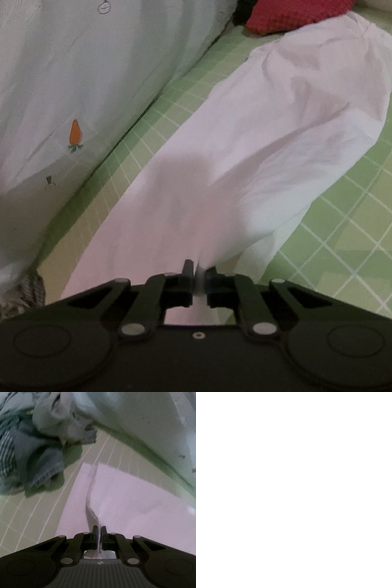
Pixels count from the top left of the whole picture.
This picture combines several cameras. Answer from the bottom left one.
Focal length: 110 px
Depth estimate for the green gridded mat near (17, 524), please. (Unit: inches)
7.0 in.
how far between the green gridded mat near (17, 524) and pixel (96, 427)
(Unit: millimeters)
477 mm.
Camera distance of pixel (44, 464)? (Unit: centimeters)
20.8 cm.
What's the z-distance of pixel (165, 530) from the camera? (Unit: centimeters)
26.9 cm.
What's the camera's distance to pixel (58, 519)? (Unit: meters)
0.213 m.
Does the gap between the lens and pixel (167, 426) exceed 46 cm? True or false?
False.
